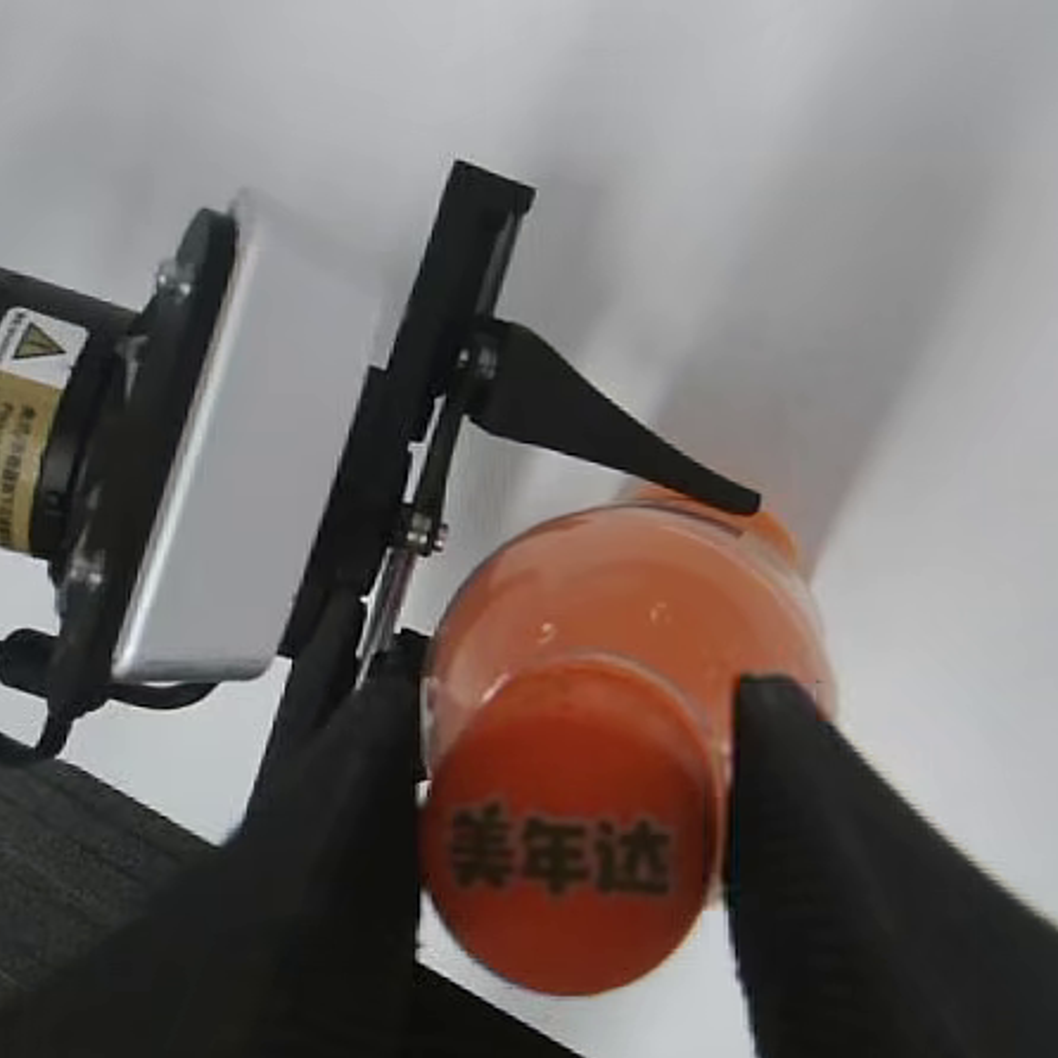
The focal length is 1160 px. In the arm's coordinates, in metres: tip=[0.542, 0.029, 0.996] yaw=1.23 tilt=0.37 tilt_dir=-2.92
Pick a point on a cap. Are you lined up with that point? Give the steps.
Cap: pixel (577, 857)
Spot straight below the gripper: (582, 769)
Offset right in the image: about 0.002 m
Offset up in the image: about -0.005 m
Image right, in the arm's axes = (cos(yaw), sin(yaw)) = (cos(1.23), sin(1.23)) = (0.334, 0.942)
Image up, in the arm's axes = (-sin(yaw), cos(yaw)) = (-0.942, 0.334)
Move = offset right * image right + offset up * image up = 0.002 * (0.334, 0.942) + (-0.005) * (-0.942, 0.334) = (0.005, 0.000) m
Goal = tip + move = (0.542, 0.029) + (0.005, 0.000) = (0.547, 0.029) m
Length of the move = sqrt(0.005^2 + 0.000^2) = 0.005 m
Lined up (within 0.02 m)? 0.005 < 0.02, so yes
